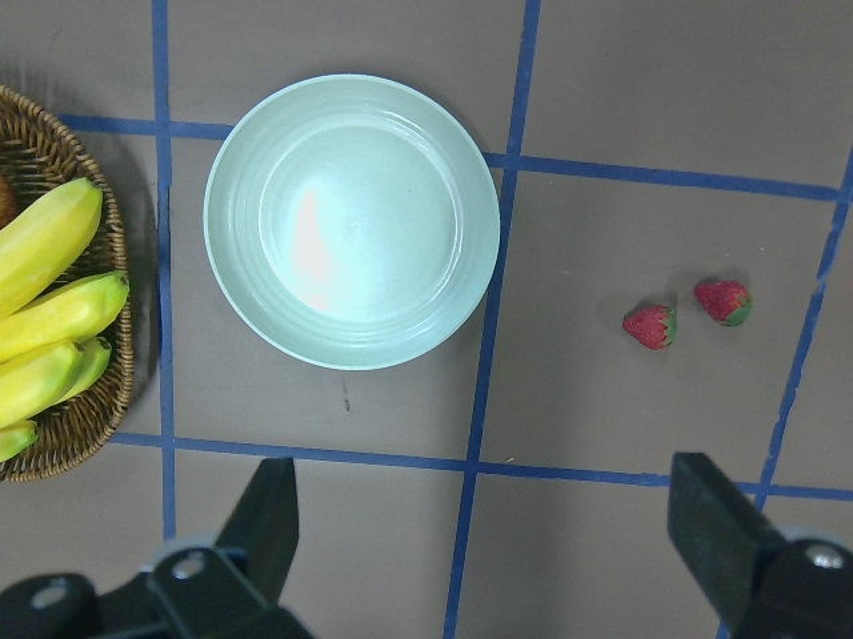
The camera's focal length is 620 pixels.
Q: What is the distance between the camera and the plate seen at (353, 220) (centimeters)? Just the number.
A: 44
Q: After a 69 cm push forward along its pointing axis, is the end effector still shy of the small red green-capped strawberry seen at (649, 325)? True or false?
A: false
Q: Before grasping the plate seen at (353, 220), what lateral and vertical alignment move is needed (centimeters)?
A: left 8 / up 5
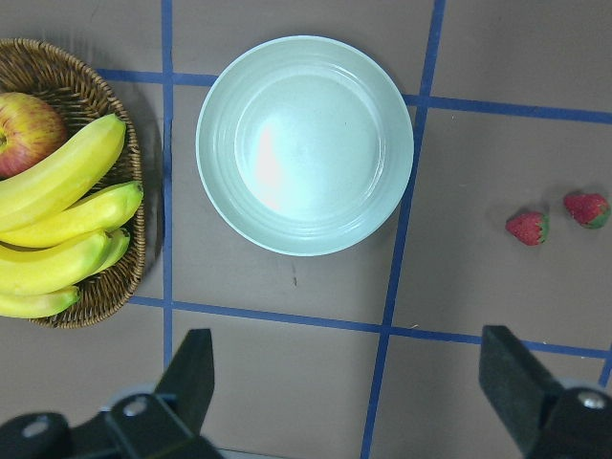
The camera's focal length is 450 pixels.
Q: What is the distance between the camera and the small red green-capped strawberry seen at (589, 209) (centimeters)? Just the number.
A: 40
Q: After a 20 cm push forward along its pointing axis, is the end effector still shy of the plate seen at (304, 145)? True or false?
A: true
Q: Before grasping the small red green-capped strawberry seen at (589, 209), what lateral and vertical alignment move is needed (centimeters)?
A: right 23 / up 0
